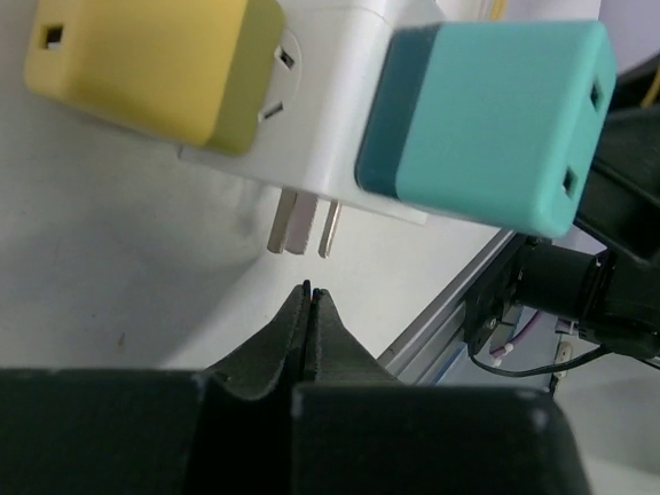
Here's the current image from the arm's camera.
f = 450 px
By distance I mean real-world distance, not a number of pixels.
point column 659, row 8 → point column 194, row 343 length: 24 inches
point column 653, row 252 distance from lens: 7 inches
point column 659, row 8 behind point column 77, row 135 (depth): 15 inches
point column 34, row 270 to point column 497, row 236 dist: 14 inches
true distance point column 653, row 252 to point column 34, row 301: 9 inches
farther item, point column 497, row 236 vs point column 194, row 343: Point column 497, row 236
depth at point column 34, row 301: 5 inches
